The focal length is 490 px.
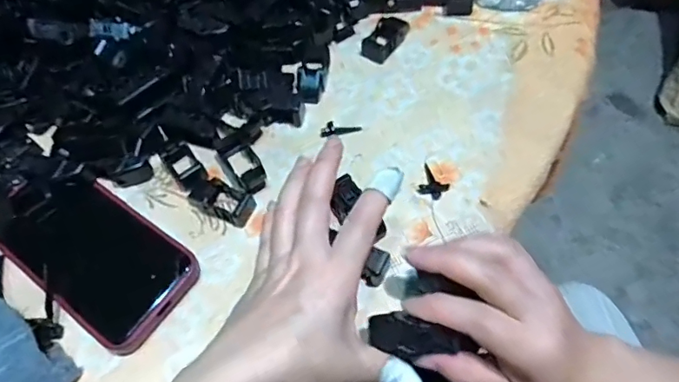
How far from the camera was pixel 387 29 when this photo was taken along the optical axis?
17.11 inches

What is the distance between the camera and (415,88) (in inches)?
15.86

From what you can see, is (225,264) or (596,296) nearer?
(225,264)

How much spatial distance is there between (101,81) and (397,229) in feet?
0.846

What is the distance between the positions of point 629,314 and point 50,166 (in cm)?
120.6

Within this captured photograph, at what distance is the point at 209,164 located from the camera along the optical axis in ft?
1.230

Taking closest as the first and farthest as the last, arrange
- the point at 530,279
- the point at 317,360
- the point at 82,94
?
the point at 317,360, the point at 530,279, the point at 82,94

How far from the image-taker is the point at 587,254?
1205 mm

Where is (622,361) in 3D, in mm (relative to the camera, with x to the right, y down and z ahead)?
(172, 104, 303)

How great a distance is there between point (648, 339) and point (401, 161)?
3.387 feet

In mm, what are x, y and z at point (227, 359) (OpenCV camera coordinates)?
(-53, 80, 229)

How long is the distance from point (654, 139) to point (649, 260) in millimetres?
391

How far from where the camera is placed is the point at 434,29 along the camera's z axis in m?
0.440

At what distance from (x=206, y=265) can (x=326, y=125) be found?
14.2cm

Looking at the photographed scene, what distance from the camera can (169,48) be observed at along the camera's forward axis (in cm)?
39.2

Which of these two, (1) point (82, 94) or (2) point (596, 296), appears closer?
(1) point (82, 94)

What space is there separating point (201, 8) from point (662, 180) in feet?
4.177

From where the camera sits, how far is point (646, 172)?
1.297 meters

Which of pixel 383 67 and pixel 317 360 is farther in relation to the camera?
pixel 383 67

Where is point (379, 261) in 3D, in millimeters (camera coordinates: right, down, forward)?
(25, 45, 308)

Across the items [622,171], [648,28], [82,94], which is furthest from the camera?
[648,28]

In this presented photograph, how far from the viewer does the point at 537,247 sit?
1242mm

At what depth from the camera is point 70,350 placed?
12.13 inches
